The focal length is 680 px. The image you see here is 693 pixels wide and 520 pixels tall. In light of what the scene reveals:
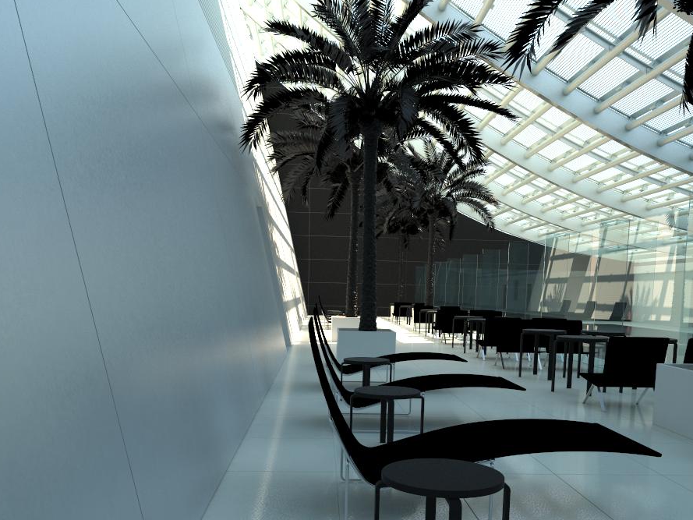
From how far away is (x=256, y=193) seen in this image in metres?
15.3

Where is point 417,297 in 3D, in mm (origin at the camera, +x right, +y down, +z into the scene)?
(3582, 1895, 34482)

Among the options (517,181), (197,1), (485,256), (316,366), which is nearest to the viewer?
(316,366)

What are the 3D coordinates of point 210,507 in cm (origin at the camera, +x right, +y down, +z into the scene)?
(-83, 149, 395)

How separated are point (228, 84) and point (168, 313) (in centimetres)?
1040

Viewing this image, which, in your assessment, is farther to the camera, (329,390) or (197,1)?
(197,1)

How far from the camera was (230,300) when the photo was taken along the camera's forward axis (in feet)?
23.3

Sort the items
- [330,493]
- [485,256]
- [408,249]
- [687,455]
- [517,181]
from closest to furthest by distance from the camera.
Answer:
[330,493] → [687,455] → [485,256] → [517,181] → [408,249]

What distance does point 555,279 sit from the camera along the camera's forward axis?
14.7 meters

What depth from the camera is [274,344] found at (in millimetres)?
11364

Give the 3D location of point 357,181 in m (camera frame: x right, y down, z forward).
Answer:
(0.28, -1.99, 18.11)

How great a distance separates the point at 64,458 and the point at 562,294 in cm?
1367

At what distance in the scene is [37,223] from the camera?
8.14 ft

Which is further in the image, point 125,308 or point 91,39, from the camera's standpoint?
point 91,39

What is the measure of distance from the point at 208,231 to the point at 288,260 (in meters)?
18.5

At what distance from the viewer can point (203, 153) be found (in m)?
7.57

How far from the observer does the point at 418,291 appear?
34.5m

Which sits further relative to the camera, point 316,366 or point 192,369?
point 192,369

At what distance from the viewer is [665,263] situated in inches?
414

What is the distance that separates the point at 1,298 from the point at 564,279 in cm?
1385

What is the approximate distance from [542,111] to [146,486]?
62.9 ft

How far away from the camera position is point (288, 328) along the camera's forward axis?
16.4 metres

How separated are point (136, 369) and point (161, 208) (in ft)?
5.72
